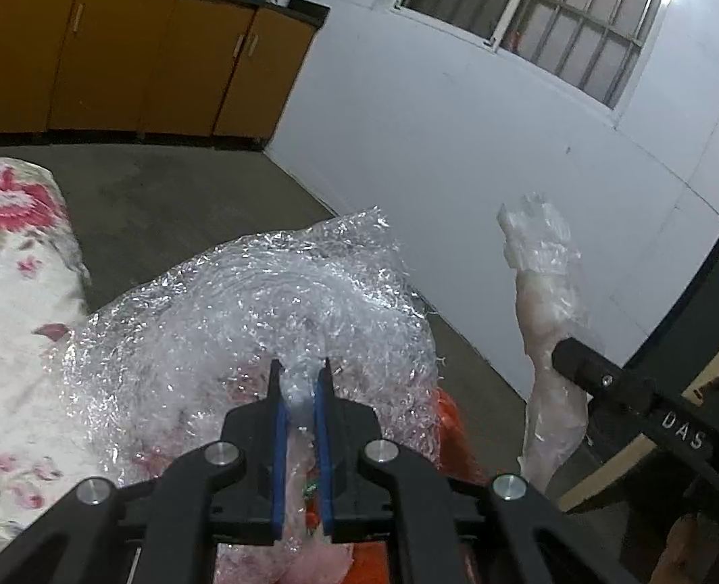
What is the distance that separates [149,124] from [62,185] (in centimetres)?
56.9

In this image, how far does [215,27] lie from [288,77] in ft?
1.670

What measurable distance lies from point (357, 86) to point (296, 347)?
5.984 ft

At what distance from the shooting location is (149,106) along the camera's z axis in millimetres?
1486

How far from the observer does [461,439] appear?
372mm

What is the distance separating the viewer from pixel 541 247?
0.204 metres

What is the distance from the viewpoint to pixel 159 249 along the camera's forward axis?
45.52 inches

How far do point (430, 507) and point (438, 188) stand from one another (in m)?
1.570

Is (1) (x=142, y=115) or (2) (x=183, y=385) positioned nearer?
(2) (x=183, y=385)

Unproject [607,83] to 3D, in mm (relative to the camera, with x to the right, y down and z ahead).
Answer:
(974, -753, 1220)

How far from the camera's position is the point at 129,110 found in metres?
1.427

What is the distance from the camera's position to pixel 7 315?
0.744 feet

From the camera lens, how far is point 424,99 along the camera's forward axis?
4.965 ft

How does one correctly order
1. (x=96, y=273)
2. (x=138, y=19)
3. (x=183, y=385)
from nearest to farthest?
(x=183, y=385)
(x=96, y=273)
(x=138, y=19)

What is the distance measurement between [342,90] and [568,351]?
6.004ft

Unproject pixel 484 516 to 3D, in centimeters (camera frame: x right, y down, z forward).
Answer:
(2.5, 4.2, 6.8)

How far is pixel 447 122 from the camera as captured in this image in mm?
1469

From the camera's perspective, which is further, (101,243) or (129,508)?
(101,243)

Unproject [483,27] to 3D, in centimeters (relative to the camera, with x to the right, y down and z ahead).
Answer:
(57.9, -111.8, 147.6)

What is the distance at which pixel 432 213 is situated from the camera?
157.9 cm

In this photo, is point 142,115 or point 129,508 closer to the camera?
point 129,508

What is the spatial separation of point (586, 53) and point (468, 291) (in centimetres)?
107.1

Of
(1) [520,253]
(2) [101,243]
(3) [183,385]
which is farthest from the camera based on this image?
(2) [101,243]
